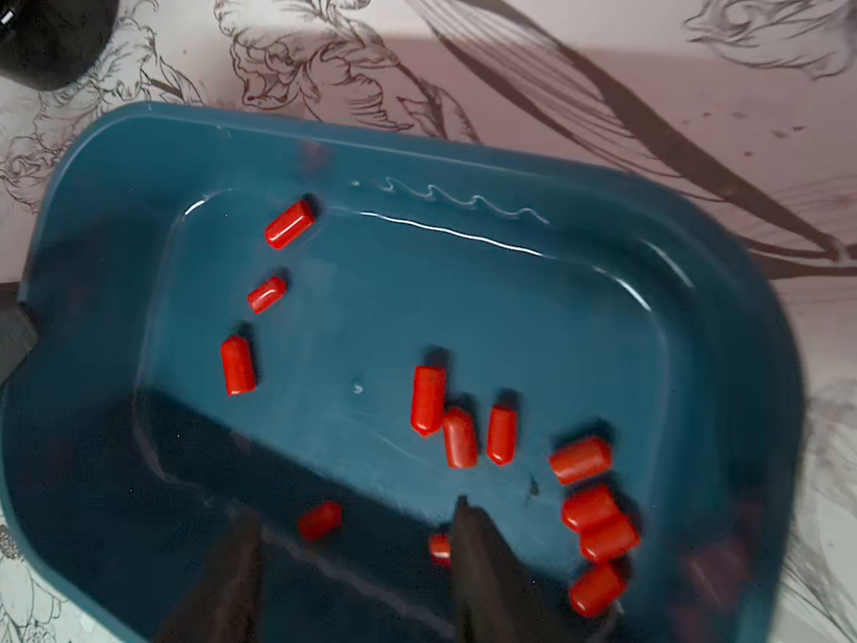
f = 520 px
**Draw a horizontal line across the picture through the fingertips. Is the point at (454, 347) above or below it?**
above

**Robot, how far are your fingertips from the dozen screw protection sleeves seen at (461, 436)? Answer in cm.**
approx. 10.0 cm

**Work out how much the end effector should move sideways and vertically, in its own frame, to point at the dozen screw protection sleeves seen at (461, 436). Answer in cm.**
right by 3.6 cm, down by 5.3 cm

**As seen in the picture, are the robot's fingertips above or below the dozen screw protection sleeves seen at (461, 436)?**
below

